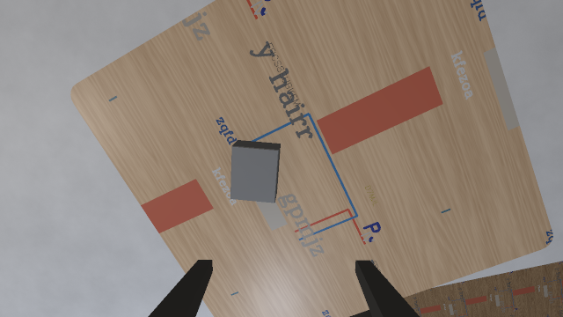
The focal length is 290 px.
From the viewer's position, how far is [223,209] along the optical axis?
1.203 feet

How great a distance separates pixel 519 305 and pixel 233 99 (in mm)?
1834

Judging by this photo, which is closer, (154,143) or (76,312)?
(154,143)

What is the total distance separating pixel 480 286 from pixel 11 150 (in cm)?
179.8

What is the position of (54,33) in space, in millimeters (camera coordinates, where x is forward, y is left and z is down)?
(324, 249, -138)

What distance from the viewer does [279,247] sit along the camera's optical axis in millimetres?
376

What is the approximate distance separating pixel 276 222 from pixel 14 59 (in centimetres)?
35.6

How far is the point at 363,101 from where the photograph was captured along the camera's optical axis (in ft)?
1.05

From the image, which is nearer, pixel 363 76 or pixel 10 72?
pixel 363 76

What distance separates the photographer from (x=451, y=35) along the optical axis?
0.30m

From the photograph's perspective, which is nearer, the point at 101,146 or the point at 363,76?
the point at 363,76

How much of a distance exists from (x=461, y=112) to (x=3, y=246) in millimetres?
608

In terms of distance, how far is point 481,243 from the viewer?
35.8 cm

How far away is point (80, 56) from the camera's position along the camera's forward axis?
32.9 centimetres

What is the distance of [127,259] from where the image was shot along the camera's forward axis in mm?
397

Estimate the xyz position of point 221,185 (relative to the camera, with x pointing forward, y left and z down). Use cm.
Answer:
(35.8, 7.3, 3.3)

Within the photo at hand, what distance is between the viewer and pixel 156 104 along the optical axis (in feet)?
1.10

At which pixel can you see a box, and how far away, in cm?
(254, 171), 31.7 cm
